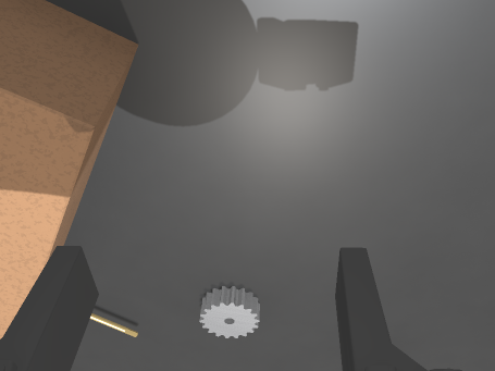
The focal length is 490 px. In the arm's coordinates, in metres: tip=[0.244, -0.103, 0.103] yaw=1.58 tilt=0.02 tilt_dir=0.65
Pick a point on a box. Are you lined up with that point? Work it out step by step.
Box: at (0, 139)
Going straight down, the gripper lands at: (237, 84)
Gap right in the image ≈ -0.081 m
Gap up in the image ≈ 0.017 m, after correcting for the viewing angle (in raw pixels, the point is below the landing spot)
Image right, in the arm's axes = (cos(yaw), sin(yaw)) = (cos(1.58), sin(1.58)) = (-0.009, 1.000)
Image up, in the arm's axes = (-sin(yaw), cos(yaw)) = (-1.000, -0.009)
Move = gap right * image right + gap up * image up = -0.081 * (-0.009, 1.000) + 0.017 * (-1.000, -0.009) = (-0.016, -0.081) m
New position = tip + move = (0.244, -0.103) + (-0.016, -0.081) = (0.228, -0.184) m
Length of the move = sqrt((-0.016)^2 + (-0.081)^2) = 0.083 m
Lined up (within 0.02 m)? 0.083 >= 0.02, so no
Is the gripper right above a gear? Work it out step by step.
Gear: at (230, 312)
Going straight down, the gripper lands at: (237, 84)
Gap right in the image ≈ -0.015 m
Gap up in the image ≈ -0.167 m
Image right, in the arm's axes = (cos(yaw), sin(yaw)) = (cos(1.58), sin(1.58)) = (-0.009, 1.000)
Image up, in the arm's axes = (-sin(yaw), cos(yaw)) = (-1.000, -0.009)
Move = gap right * image right + gap up * image up = -0.015 * (-0.009, 1.000) + (-0.167) * (-1.000, -0.009) = (0.167, -0.013) m
New position = tip + move = (0.244, -0.103) + (0.167, -0.013) = (0.411, -0.116) m
Length of the move = sqrt(0.167^2 + (-0.013)^2) = 0.168 m
Lined up (within 0.02 m)? 0.168 >= 0.02, so no
